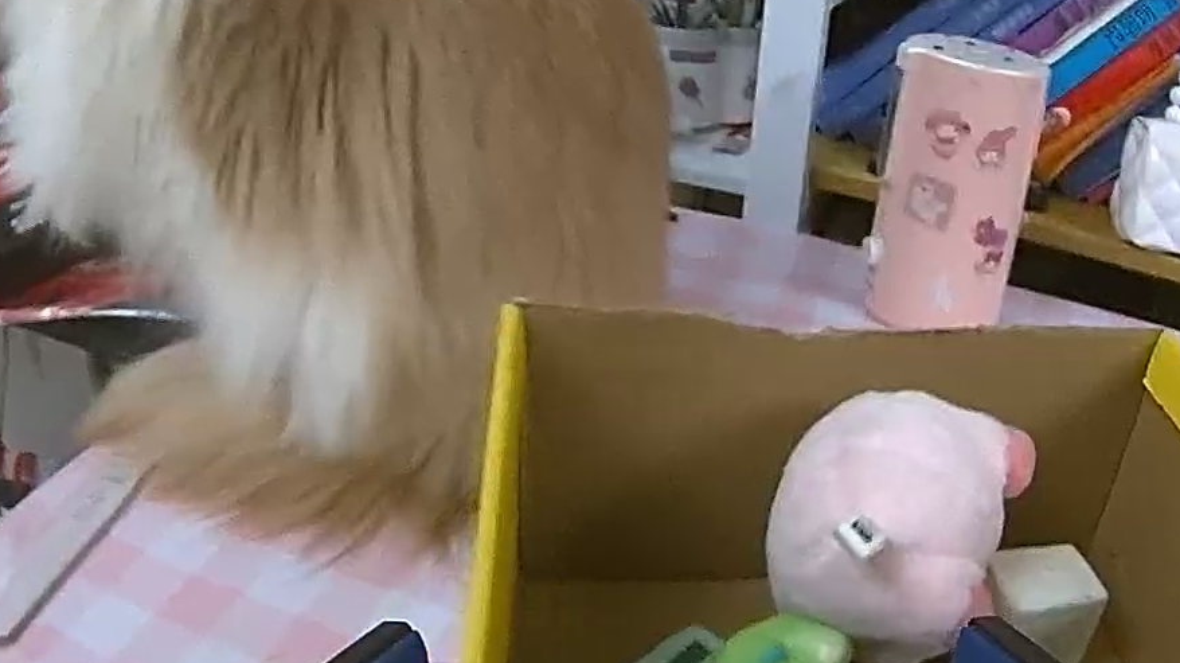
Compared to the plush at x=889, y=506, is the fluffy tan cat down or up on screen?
up

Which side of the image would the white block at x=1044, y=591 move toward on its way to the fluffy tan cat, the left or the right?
left

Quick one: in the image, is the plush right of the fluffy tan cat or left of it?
right

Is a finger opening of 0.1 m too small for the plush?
no

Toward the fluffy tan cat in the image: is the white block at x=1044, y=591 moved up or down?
up

